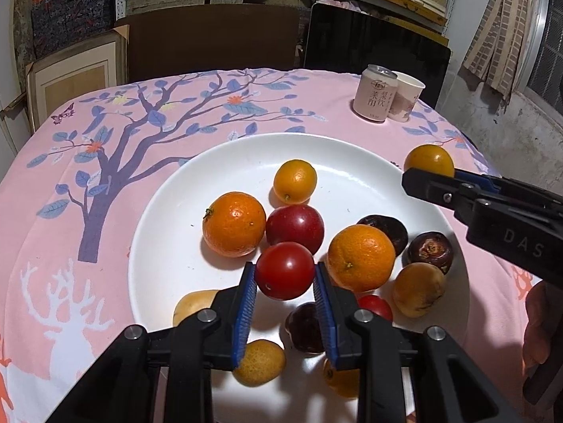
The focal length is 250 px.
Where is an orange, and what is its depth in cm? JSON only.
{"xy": [235, 219], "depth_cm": 14.9}
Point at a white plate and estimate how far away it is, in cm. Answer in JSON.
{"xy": [292, 410], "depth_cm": 10.6}
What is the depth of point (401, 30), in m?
0.960
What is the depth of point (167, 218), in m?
0.168
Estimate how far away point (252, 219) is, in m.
0.154
